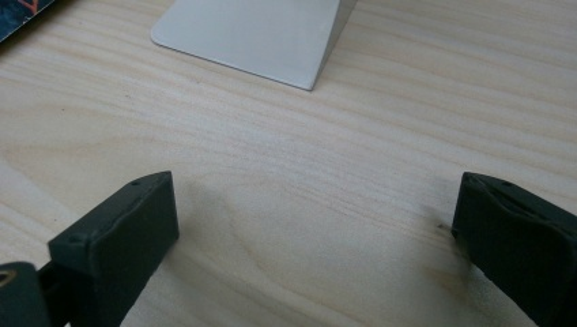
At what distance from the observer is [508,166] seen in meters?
0.109

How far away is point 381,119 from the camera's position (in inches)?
4.73

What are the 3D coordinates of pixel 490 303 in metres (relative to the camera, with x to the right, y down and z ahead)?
(0.061, 0.042, 0.088)

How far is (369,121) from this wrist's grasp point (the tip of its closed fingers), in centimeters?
3.4

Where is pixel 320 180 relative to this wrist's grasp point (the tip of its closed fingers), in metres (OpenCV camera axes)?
(0.003, 0.000, -0.005)

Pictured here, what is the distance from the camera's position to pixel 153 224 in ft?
0.233

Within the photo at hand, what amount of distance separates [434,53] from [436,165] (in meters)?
0.060

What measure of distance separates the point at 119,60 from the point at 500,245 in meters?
0.160

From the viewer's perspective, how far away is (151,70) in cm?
13.5

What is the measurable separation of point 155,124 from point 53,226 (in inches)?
1.97

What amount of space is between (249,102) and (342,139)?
42mm

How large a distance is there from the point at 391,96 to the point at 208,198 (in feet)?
0.280

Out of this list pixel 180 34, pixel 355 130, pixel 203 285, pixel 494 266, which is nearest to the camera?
pixel 494 266

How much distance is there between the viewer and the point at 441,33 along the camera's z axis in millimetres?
144

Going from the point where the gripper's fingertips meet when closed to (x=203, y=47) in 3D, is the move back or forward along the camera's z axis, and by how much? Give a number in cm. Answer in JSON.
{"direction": "forward", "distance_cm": 2.7}

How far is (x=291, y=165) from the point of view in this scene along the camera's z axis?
11.1 centimetres

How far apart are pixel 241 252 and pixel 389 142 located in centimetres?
6.9

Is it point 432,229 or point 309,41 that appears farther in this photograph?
point 309,41

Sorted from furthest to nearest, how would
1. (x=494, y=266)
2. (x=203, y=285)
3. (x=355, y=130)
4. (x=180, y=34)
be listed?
1. (x=180, y=34)
2. (x=355, y=130)
3. (x=203, y=285)
4. (x=494, y=266)

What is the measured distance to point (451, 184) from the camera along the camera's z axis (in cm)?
10.6

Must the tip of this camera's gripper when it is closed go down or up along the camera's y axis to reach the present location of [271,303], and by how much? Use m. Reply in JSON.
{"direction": "down", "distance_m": 0.036}

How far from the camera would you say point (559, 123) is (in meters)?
0.118

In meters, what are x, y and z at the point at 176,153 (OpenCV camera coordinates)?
(-0.043, -0.004, 0.114)

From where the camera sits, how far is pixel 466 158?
0.365ft

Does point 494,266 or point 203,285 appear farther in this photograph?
point 203,285

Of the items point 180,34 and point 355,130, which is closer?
point 355,130

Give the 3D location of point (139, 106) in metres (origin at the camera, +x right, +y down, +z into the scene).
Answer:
(-0.063, -0.024, 0.125)
